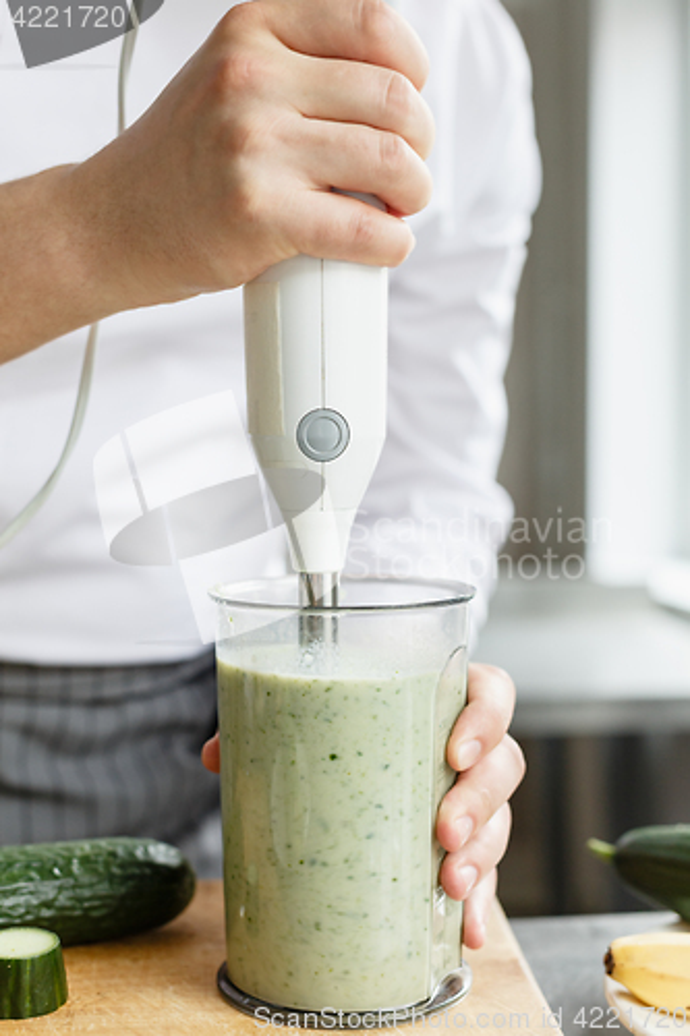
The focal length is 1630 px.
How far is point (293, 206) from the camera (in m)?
0.528
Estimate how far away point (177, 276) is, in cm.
56.3
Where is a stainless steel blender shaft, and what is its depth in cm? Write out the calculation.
Pixel: (320, 597)
Opposite edges: (320, 572), (320, 645)
Size in the image = 645 - 572 = 73 px
Physical size ≈ 2.6 cm
Depth = focal length × physical size / size in the image = 1630 × 2.6 / 73 = 58.1 cm
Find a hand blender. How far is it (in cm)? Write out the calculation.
Pixel: (315, 403)
Opposite edges: (320, 635), (369, 199)
Size in the image = √((369 - 320)² + (635 - 199)²) = 439 px
Physical size ≈ 14.8 cm
Depth = focal length × physical size / size in the image = 1630 × 14.8 / 439 = 55.0 cm
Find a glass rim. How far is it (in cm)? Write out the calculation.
Pixel: (349, 608)
Opposite edges: (210, 595), (475, 593)
Size in the image = √((475 - 210)² + (595 - 593)²) = 265 px
Physical size ≈ 9.6 cm
Depth = focal length × physical size / size in the image = 1630 × 9.6 / 265 = 59.0 cm
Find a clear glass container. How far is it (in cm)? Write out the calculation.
Pixel: (340, 796)
Opposite edges: (336, 1024), (345, 581)
Size in the image = √((345 - 336)² + (1024 - 581)²) = 443 px
Physical size ≈ 15.6 cm
Depth = focal length × physical size / size in the image = 1630 × 15.6 / 443 = 57.4 cm
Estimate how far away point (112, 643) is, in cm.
79.1
